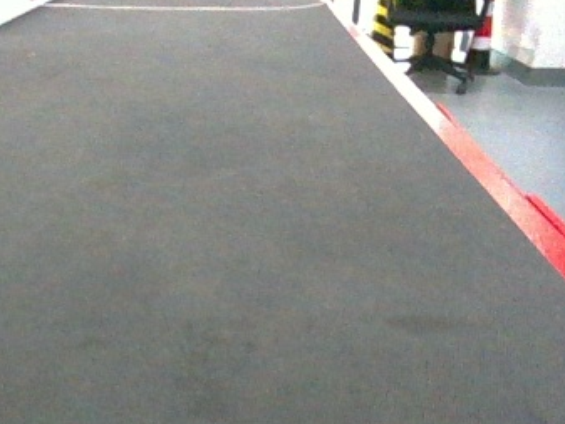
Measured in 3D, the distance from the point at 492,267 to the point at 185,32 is 858 mm.
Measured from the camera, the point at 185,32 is 1176 mm away.
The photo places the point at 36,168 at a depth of 553 mm.
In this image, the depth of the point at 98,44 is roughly 1059 mm.
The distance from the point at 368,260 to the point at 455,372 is 122 mm.
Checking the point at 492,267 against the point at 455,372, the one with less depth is the point at 455,372.
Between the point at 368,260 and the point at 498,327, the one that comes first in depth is the point at 498,327.
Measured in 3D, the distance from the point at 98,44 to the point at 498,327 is 856 mm.
